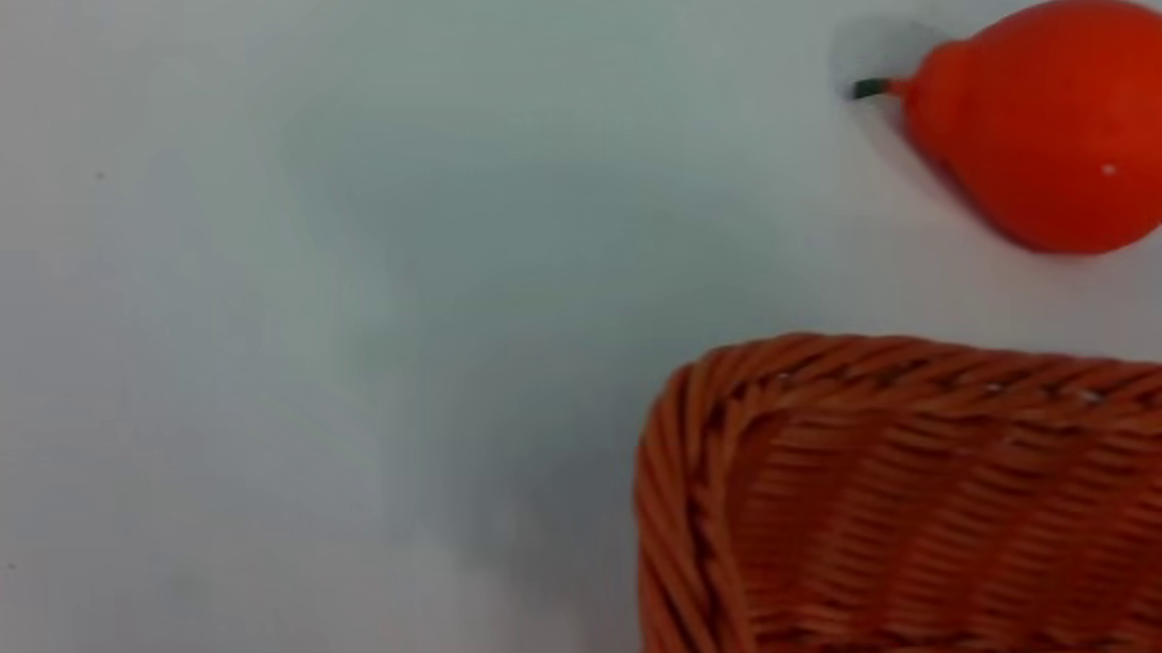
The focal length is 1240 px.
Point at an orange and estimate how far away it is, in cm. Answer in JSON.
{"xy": [1050, 121], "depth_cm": 36.5}
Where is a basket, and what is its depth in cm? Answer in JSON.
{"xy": [897, 525], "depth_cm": 27.3}
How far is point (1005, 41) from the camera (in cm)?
38.3
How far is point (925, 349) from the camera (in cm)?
25.0
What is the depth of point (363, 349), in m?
0.302
